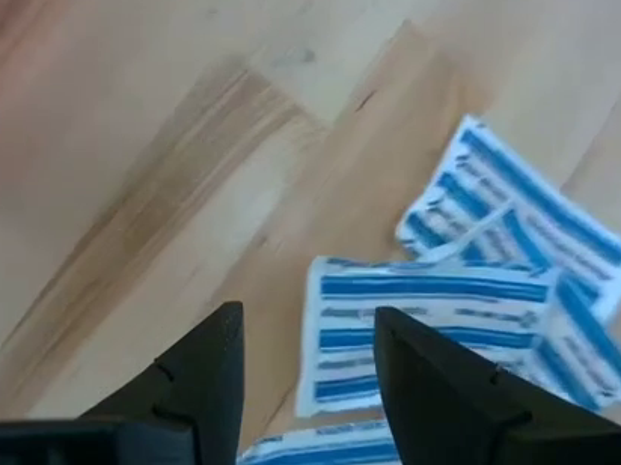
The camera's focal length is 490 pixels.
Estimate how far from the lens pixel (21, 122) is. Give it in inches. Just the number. 5.4
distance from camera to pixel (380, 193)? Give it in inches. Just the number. 6.7
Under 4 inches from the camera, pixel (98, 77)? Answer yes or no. no
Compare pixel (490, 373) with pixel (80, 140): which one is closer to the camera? pixel (490, 373)
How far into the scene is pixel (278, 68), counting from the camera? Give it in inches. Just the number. 6.3
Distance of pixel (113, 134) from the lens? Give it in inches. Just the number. 5.7
